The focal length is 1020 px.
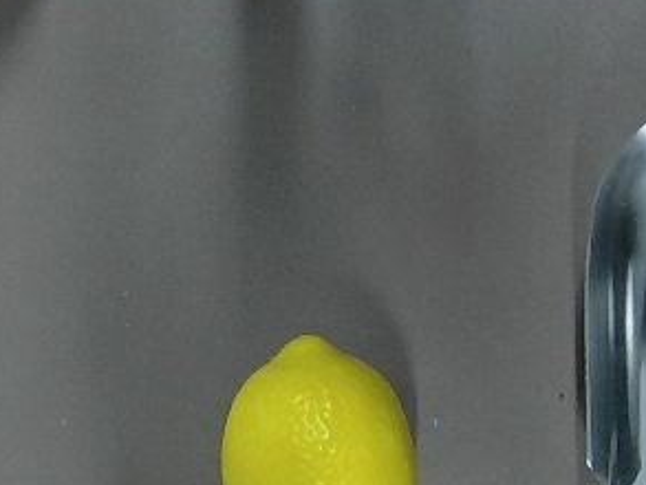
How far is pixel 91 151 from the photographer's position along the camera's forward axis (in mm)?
394

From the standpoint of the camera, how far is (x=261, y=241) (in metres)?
0.384

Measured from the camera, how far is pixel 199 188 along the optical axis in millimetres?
388

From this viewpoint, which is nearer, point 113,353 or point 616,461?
point 616,461

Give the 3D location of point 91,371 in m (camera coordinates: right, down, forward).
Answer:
(-0.088, 0.049, 0.384)

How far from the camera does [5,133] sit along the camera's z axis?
0.399m

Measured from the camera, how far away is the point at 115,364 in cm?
38.4

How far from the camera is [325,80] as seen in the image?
0.388 m

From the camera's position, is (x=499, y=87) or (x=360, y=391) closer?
(x=360, y=391)

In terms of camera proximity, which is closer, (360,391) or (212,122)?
(360,391)

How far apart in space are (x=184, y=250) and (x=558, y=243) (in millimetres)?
139

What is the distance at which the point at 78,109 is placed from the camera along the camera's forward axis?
39.7cm

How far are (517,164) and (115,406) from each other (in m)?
0.175

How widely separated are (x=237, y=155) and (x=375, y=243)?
62mm

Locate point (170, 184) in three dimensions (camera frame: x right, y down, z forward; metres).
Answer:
(-0.058, -0.022, 0.390)

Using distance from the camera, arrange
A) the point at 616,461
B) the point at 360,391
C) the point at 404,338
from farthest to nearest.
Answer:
the point at 404,338, the point at 616,461, the point at 360,391

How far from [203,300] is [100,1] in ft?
0.405

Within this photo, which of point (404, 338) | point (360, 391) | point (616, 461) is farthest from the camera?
point (404, 338)

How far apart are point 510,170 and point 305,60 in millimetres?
87

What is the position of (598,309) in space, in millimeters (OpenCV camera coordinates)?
(94, 23, 348)

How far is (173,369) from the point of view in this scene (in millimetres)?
381

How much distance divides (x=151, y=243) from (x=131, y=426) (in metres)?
0.070

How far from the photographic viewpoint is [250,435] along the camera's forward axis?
0.322m
